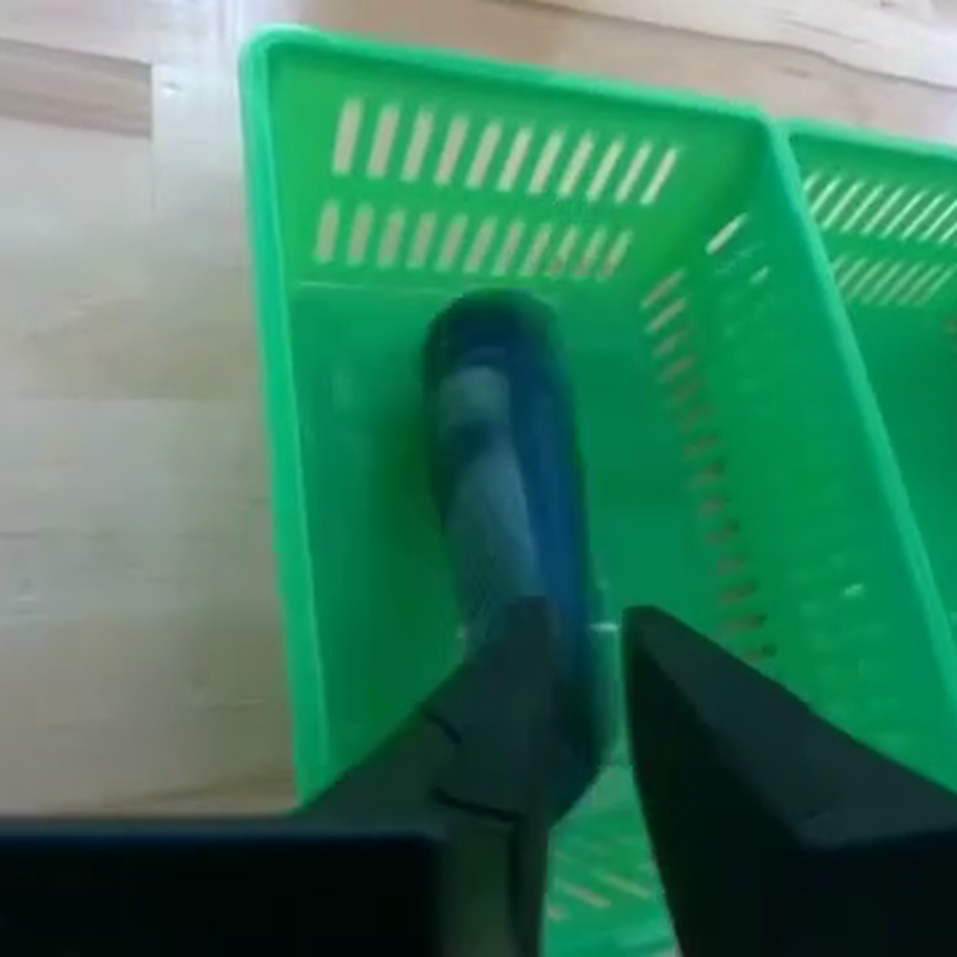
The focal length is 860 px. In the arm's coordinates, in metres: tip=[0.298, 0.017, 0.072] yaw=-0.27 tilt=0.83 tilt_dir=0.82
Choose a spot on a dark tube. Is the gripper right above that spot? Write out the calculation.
Dark tube: at (511, 506)
Spot straight below the gripper: (392, 703)
Error right in the picture ~ 0.003 m
Error up in the picture ~ 0.027 m
Picture right, in the arm's axes = (cos(yaw), sin(yaw)) = (cos(-0.27), sin(-0.27)) = (0.964, -0.267)
Picture up, in the arm's axes = (-sin(yaw), cos(yaw)) = (0.267, 0.964)
Move = error right * picture right + error up * picture up = 0.003 * (0.964, -0.267) + 0.027 * (0.267, 0.964) = (0.010, 0.025) m
Goal = tip + move = (0.298, 0.017) + (0.010, 0.025) = (0.308, 0.042) m
Length of the move = sqrt(0.010**2 + 0.025**2) = 0.027 m
Lined up (within 0.02 m)? 0.027 >= 0.02, so no
